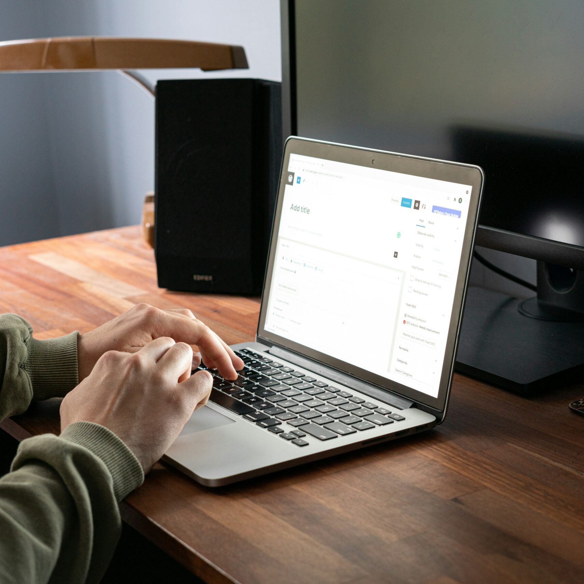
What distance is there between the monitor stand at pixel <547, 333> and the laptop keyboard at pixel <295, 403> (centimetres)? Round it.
34 centimetres

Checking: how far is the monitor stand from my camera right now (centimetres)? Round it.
132 centimetres

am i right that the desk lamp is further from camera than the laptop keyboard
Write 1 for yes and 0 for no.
1

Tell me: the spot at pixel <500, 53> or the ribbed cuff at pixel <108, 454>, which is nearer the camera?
the ribbed cuff at pixel <108, 454>

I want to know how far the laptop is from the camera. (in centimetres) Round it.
120 centimetres

